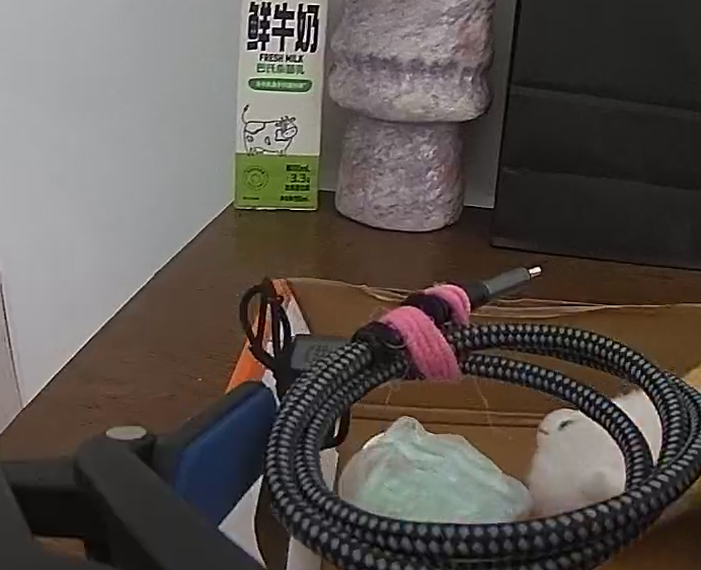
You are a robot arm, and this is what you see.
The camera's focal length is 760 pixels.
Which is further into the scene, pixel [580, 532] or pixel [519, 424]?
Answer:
Pixel [519, 424].
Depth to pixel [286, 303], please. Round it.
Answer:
Roughly 0.34 m.
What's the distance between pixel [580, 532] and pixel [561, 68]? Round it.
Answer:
Roughly 0.49 m.
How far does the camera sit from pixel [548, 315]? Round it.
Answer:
Roughly 0.34 m.
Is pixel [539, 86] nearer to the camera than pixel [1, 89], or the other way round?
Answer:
Pixel [539, 86].
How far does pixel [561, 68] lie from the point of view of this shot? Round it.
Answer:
Roughly 0.54 m.
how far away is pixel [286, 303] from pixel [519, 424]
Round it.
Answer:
Roughly 0.13 m.
